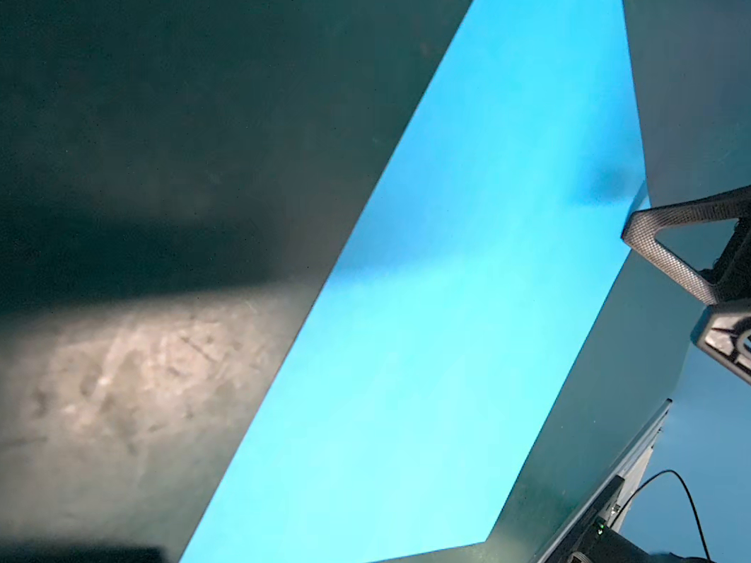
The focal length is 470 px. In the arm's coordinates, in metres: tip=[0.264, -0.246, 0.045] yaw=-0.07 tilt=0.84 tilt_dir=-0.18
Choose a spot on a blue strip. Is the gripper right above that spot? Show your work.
Blue strip: at (413, 394)
Going straight down, the gripper lands at: (303, 446)
Gap right in the picture ≈ 0.039 m
Gap up in the picture ≈ -0.010 m (measured parallel to the ground, though from here the point appears above the landing spot)
Picture right, in the arm's axes = (cos(yaw), sin(yaw)) = (cos(-0.07), sin(-0.07)) = (0.998, -0.070)
Picture up, in the arm's axes = (-sin(yaw), cos(yaw)) = (0.070, 0.998)
Move = gap right · picture right + gap up · picture up = 0.039 · (0.998, -0.070) + (-0.010) · (0.070, 0.998) = (0.038, -0.013) m
New position = tip + move = (0.264, -0.246) + (0.038, -0.013) = (0.302, -0.259) m
Length of the move = √(0.038² + (-0.013)²) = 0.040 m
Lined up (within 0.02 m)? 0.040 ≥ 0.02, so no
